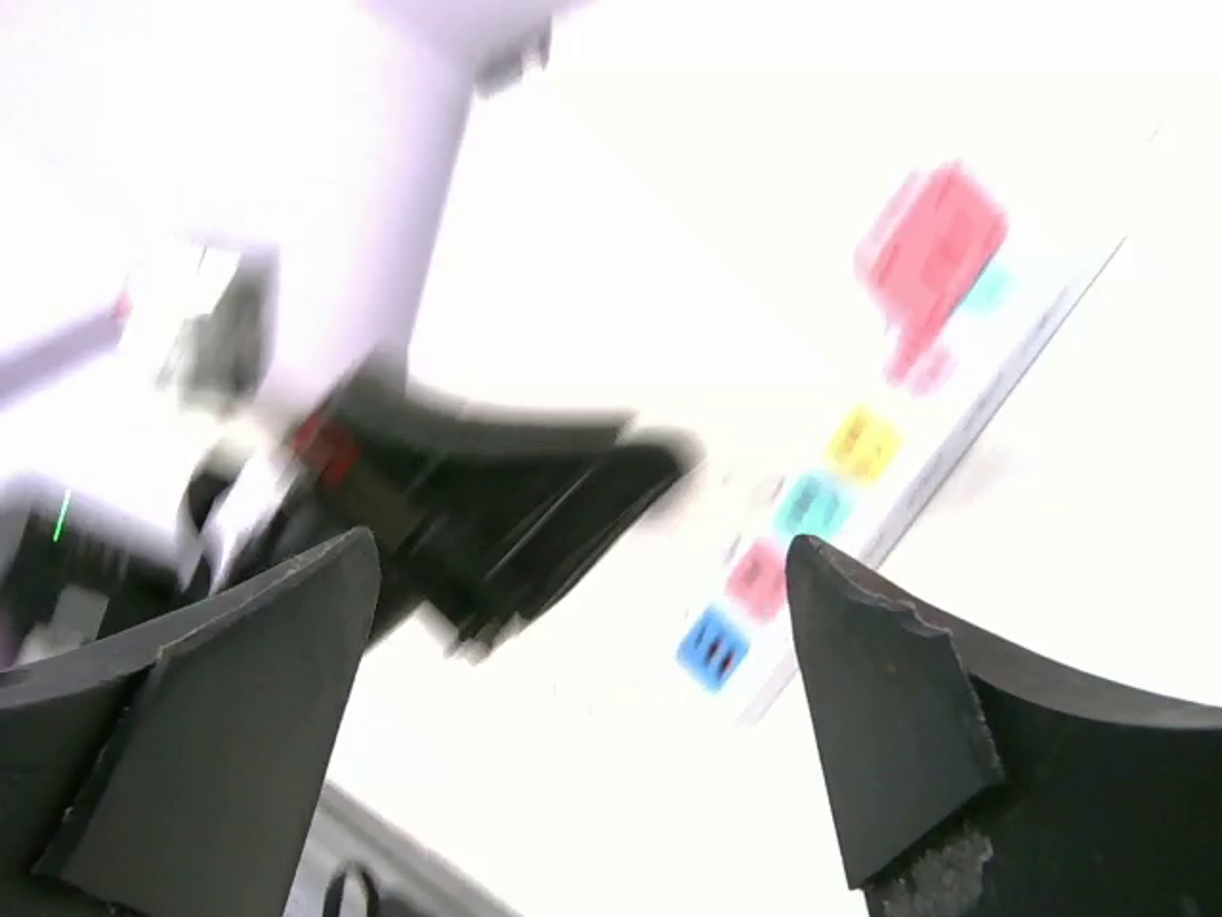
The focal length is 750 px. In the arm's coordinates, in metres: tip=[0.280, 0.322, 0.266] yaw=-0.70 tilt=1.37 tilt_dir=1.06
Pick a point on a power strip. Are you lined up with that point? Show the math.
Power strip: at (898, 447)
Spot straight below the gripper: (991, 679)
Error right in the image ≈ -0.022 m
Error up in the image ≈ 0.113 m
Image right, in the arm's axes = (cos(yaw), sin(yaw)) = (cos(-0.70), sin(-0.70)) = (0.765, -0.644)
Image up, in the arm's axes = (-sin(yaw), cos(yaw)) = (0.644, 0.765)
Move = error right × image right + error up × image up = -0.022 × (0.765, -0.644) + 0.113 × (0.644, 0.765) = (0.056, 0.101) m
Goal = tip + move = (0.280, 0.322) + (0.056, 0.101) = (0.336, 0.423) m
Length of the move = √(0.056² + 0.101²) = 0.115 m
Lined up (within 0.02 m)? 0.115 ≥ 0.02, so no
